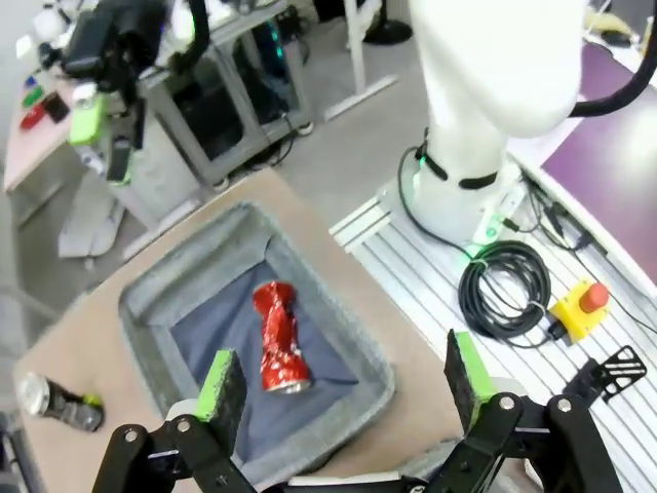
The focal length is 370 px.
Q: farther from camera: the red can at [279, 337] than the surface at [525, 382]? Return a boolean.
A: false
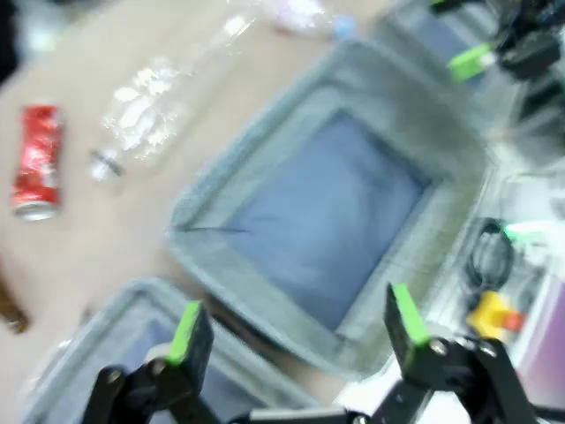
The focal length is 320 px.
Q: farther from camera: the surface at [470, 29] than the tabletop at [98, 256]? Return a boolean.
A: true
